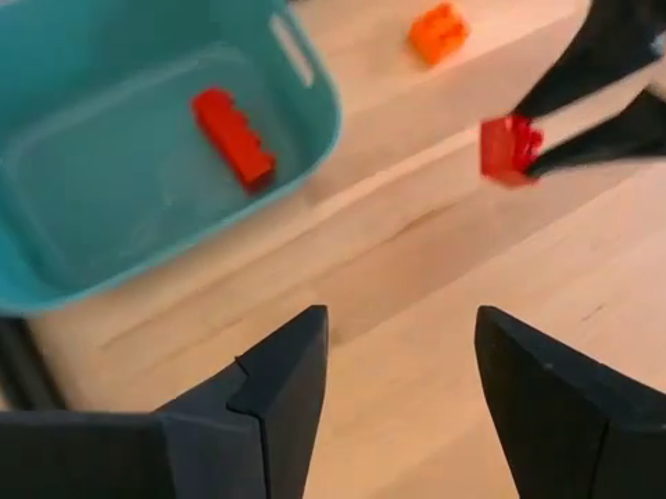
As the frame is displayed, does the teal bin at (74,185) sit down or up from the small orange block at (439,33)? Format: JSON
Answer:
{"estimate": "down"}
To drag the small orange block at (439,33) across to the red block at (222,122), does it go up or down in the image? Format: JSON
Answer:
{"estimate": "down"}
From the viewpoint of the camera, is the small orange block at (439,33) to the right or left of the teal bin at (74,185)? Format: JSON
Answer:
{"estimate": "right"}
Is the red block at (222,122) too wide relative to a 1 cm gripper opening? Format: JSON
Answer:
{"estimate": true}
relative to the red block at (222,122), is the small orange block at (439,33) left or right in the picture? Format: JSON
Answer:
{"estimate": "right"}
